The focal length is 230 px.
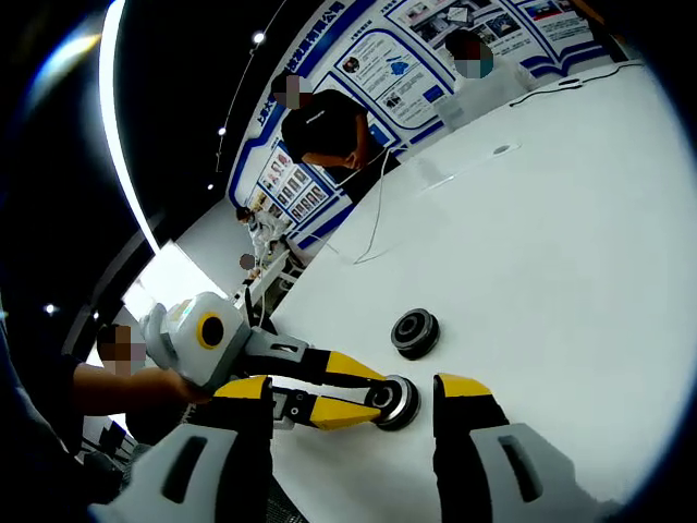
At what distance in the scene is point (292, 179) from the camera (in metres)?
3.043

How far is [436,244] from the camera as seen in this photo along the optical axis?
0.969 feet

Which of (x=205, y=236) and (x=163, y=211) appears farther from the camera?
(x=205, y=236)

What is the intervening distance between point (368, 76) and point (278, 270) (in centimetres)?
204.7

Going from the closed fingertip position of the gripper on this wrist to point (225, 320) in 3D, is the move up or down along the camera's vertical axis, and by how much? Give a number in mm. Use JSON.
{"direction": "up", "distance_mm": 22}

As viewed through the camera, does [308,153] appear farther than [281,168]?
No

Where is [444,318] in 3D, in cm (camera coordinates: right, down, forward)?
(8.3, 4.4, 19.3)

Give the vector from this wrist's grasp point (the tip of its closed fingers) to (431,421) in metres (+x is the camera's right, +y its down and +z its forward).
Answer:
(0.050, 0.042, 0.001)

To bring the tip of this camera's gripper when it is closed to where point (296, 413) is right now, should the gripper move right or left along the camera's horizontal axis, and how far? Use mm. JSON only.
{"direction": "left", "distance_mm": 43}

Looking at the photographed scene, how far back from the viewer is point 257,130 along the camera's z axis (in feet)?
8.450

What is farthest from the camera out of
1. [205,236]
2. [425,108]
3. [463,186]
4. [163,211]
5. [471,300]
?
[205,236]

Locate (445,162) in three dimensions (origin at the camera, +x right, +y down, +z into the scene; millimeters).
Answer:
(254, -292, 545)

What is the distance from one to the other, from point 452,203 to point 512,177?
0.378 feet

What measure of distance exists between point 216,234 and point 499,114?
4.495 metres

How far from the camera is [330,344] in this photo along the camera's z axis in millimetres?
306

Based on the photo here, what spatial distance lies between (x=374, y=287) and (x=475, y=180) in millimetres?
259

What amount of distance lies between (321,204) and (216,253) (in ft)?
7.363

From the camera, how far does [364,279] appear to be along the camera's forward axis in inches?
15.28

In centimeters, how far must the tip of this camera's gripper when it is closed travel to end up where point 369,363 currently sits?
10.2

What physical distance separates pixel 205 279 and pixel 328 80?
11.921 ft

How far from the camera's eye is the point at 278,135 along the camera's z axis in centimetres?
253.7

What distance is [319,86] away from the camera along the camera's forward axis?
1.829 metres

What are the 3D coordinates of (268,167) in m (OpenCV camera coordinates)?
(-1.260, -1.530, 3.038)

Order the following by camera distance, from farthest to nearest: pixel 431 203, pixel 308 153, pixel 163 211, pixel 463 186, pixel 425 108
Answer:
pixel 163 211, pixel 425 108, pixel 308 153, pixel 431 203, pixel 463 186

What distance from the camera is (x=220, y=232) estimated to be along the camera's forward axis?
3.846 metres

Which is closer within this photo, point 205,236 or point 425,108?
point 425,108

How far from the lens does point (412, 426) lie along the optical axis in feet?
0.436
